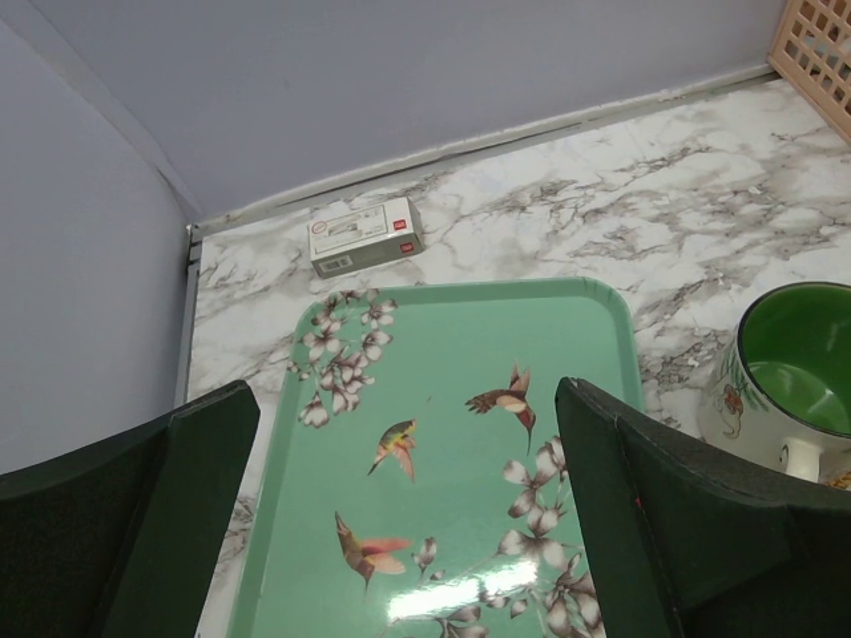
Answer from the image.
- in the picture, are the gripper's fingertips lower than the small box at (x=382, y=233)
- Yes.
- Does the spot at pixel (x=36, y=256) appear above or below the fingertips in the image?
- In the image, the spot at pixel (x=36, y=256) is above the fingertips.
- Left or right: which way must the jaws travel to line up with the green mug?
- Right, as far as I can tell.
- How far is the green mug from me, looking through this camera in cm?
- Looks like 29.6 cm.
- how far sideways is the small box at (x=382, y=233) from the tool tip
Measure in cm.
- Close to 3.8 cm to the left.
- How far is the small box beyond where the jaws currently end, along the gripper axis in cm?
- Around 32.6 cm to go.
